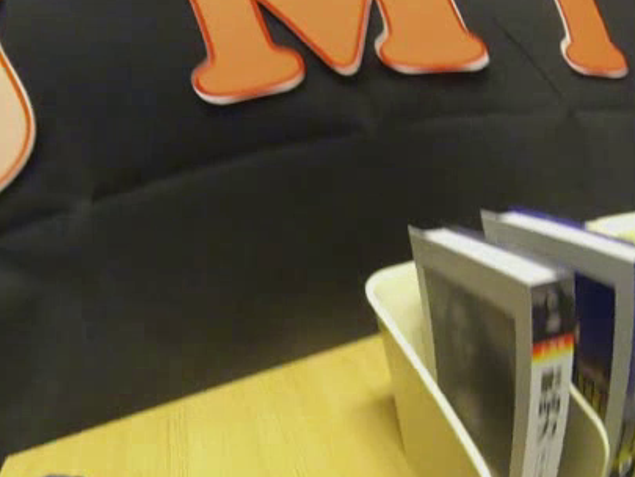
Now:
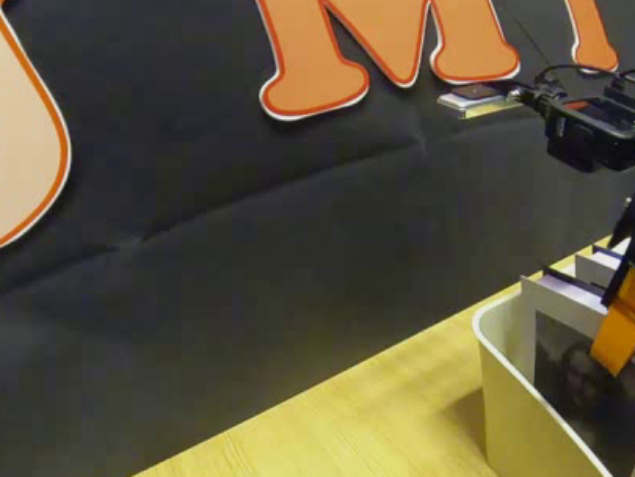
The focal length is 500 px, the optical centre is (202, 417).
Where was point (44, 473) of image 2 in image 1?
[7, 413]
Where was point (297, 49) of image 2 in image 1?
[227, 39]
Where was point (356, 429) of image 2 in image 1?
[288, 410]
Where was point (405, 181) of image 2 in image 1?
[357, 166]
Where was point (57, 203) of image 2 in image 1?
[23, 169]
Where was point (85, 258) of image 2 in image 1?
[46, 217]
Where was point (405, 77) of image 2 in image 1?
[345, 64]
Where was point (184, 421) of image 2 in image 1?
[133, 384]
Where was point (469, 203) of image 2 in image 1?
[437, 195]
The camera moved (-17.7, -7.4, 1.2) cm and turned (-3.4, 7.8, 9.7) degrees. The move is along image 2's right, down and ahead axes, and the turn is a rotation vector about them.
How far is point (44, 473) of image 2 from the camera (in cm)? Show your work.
Match in image 1: (7, 413)
Lens distortion: too large to triangulate
Depth by eye ≈ 64.5 cm
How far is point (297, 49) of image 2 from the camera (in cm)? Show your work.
Match in image 1: (227, 39)
Lens distortion: too large to triangulate
Depth by eye ≈ 32.3 cm
